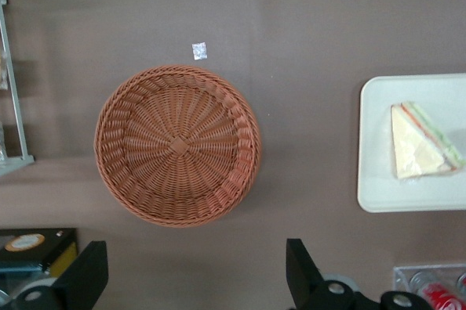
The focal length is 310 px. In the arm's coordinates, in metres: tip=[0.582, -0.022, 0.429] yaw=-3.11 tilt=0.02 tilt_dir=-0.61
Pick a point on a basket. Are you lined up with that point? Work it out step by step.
Basket: at (177, 136)
Going straight down, the gripper lands at: (212, 126)
Gap right in the picture ≈ -0.066 m
Gap up in the picture ≈ -0.018 m
Picture right, in the arm's axes = (cos(yaw), sin(yaw)) = (cos(-3.11), sin(-3.11)) = (-1.000, -0.032)
Picture up, in the arm's axes = (-sin(yaw), cos(yaw)) = (0.032, -1.000)
Move = gap right * picture right + gap up * picture up = -0.066 * (-1.000, -0.032) + (-0.018) * (0.032, -1.000) = (0.065, 0.020) m
Target = tip + move = (0.582, -0.022) + (0.065, 0.020) = (0.647, -0.002) m
Length of the move = sqrt(0.065^2 + 0.020^2) = 0.068 m
Lined up (within 0.02 m)? 0.068 >= 0.02, so no
